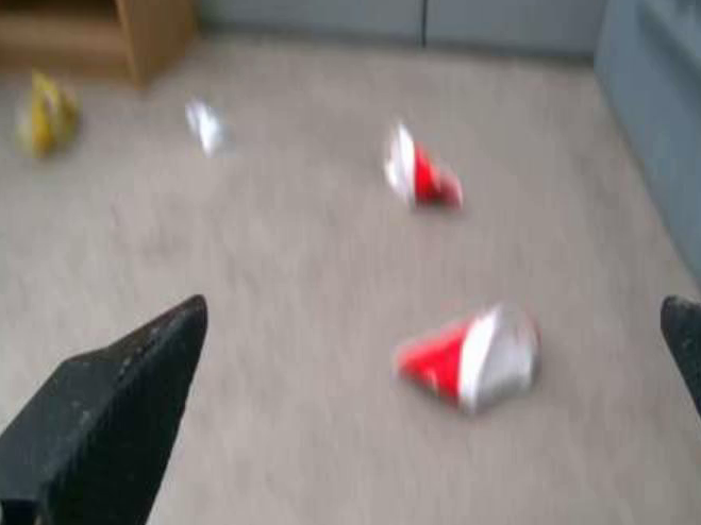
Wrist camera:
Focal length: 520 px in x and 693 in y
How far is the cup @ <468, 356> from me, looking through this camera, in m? 0.514 meters
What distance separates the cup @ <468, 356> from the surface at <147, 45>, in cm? 91.1 centimeters
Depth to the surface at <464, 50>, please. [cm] 126.4 centimeters
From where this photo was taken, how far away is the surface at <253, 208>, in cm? 80.2 centimeters
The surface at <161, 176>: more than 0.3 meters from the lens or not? Yes
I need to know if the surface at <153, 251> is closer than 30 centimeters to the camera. No
